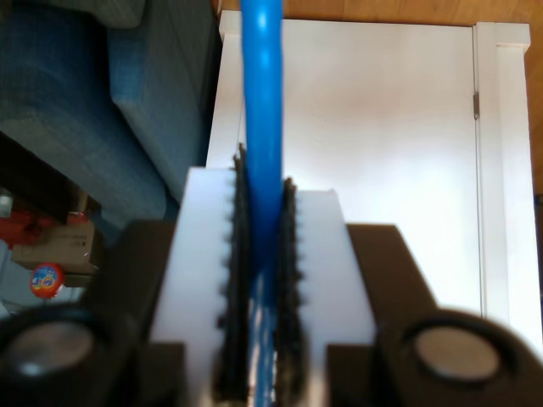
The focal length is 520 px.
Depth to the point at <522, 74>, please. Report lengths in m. Approx. 1.877 m
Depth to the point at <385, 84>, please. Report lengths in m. Approx. 1.901 m
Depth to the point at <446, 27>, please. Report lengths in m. Approx. 1.969 m
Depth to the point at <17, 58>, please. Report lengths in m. Approx. 0.940 m
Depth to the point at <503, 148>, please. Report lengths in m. Approx. 1.779 m
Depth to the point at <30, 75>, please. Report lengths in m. Approx. 0.935 m
